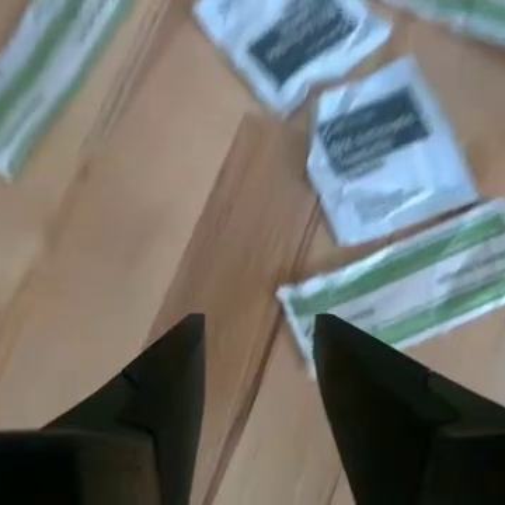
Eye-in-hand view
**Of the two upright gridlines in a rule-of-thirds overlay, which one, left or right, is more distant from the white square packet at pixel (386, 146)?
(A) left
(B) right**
A

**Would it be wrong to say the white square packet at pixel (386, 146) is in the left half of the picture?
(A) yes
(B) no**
A

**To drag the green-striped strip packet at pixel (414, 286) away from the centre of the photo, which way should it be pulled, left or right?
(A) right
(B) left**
A

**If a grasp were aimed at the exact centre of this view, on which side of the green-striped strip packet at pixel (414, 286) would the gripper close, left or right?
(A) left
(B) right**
A

